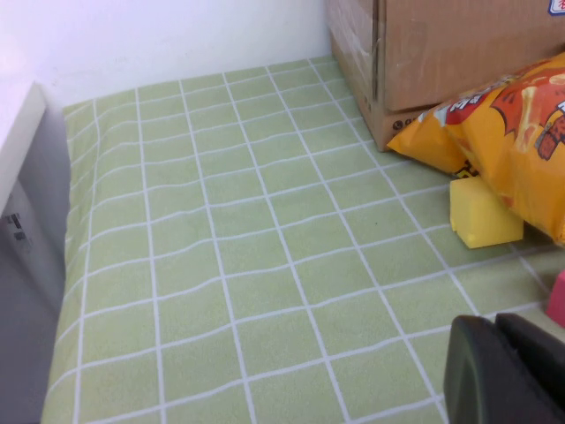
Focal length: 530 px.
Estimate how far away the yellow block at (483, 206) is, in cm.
35.6
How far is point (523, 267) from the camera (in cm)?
35.3
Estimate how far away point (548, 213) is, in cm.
26.6
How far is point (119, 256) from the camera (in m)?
0.405
